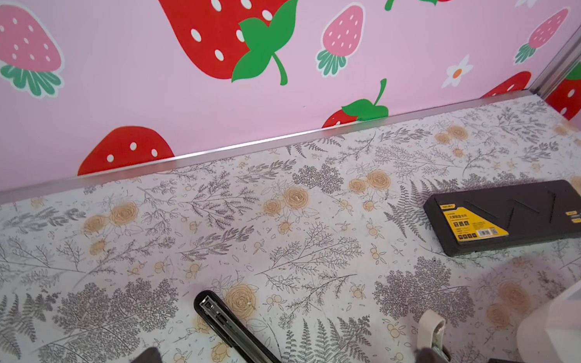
The long black stapler at (251, 351) appears at a camera distance of 26 cm.
From where the picture was taken, the point at (418, 246) is about 38 cm away.
Seen from the camera, the point at (518, 203) lies at a depth of 40 cm.
Looking through the camera, the point at (352, 99) is about 52 cm away.
From the viewpoint of this photo, the point at (1, 209) is 39 cm away.
distance from the long black stapler at (251, 351) to the point at (418, 246) is roughly 27 cm
The point at (276, 200) lies at roughly 41 cm from the camera.
